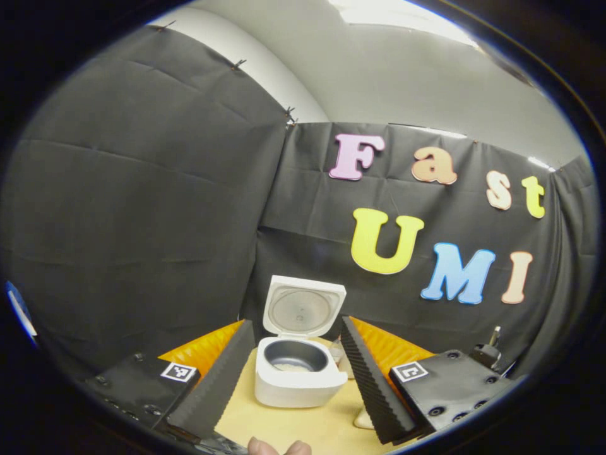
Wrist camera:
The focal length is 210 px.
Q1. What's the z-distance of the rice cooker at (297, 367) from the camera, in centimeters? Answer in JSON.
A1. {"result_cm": 57.8}

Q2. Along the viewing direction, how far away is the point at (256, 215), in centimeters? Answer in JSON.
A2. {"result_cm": 122.4}

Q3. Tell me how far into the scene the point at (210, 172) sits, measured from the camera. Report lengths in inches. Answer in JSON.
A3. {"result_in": 34.4}

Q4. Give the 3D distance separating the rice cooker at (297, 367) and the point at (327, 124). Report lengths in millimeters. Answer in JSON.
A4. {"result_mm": 1600}

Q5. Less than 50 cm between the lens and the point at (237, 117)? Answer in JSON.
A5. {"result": false}

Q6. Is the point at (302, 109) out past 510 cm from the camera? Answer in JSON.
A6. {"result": false}

